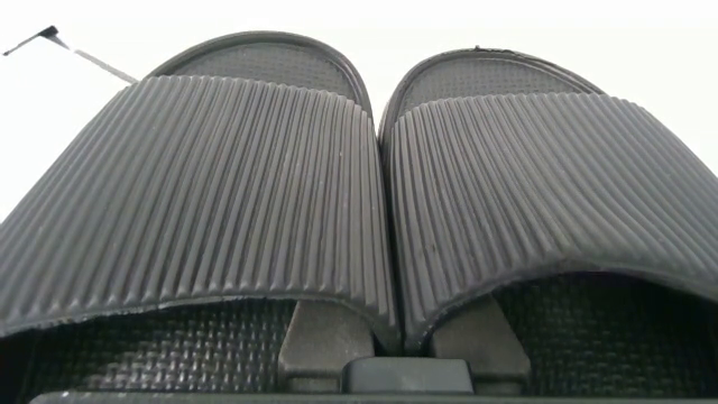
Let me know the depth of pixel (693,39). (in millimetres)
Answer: Looks like 303 mm.
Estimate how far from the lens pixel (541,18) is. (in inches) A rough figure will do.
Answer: I'd estimate 14 in.
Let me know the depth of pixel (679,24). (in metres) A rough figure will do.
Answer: Roughly 0.30 m.
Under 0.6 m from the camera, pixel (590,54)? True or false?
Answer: true
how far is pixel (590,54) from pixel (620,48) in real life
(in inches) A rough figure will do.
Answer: Just about 1 in.
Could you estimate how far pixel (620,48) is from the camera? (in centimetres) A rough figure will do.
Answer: 32 cm from the camera.
